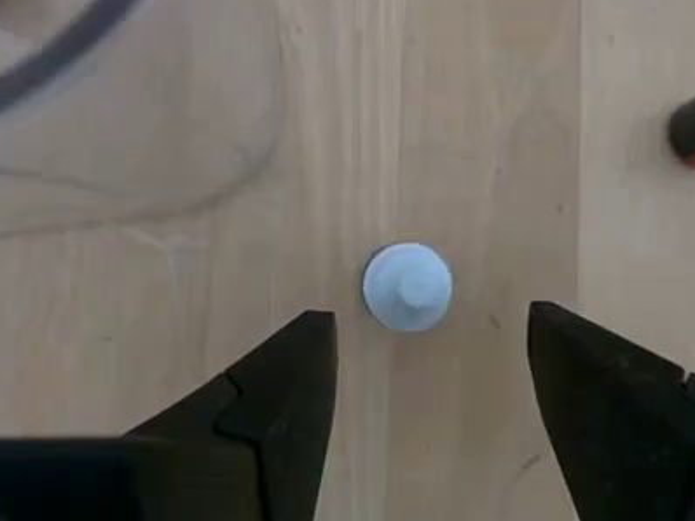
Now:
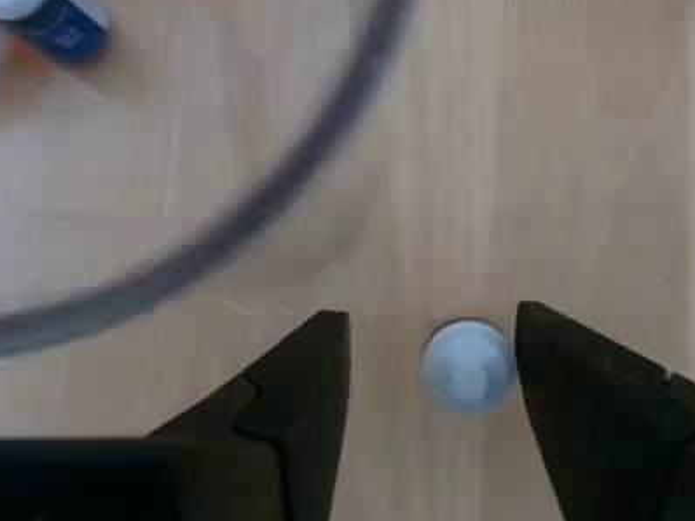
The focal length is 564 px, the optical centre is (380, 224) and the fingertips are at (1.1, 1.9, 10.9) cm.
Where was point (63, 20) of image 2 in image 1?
out of view
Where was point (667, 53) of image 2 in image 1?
out of view
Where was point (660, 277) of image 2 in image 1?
[553, 204]
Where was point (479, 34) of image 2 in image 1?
out of view
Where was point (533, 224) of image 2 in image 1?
[438, 156]
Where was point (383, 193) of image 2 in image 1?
[293, 127]
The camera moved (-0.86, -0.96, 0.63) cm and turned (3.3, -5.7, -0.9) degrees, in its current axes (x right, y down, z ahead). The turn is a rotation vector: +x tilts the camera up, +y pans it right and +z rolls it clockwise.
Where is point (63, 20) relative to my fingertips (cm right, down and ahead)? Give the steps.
Same point in image 1: out of view, so can't triangulate
Estimated depth ≈ 13.1 cm
Right of the camera ≈ -7.5 cm
Down from the camera ≈ -4.8 cm
From the fingertips = (right, down, depth) − fingertips = (-7.5, -4.8, 13.1) − (1.1, 1.9, 10.9) = (-8.6, -6.7, 2.2) cm
Between the fingers? no
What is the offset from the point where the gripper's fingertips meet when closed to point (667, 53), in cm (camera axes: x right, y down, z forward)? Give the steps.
Same point in image 1: out of view, so can't triangulate
Estimated depth ≈ 14.9 cm
Right of the camera = (x − centre x) × depth ÷ focal length = (667 − 380) × 14.9 ÷ 564 = 7.6 cm
Down from the camera = (y − centre y) × depth ÷ focal length = (53 − 224) × 14.9 ÷ 564 = -4.5 cm
From the fingertips = (right, down, depth) − fingertips = (7.6, -4.5, 14.9) − (1.1, 1.9, 10.9) = (6.5, -6.4, 4.0) cm
Between the fingers? no
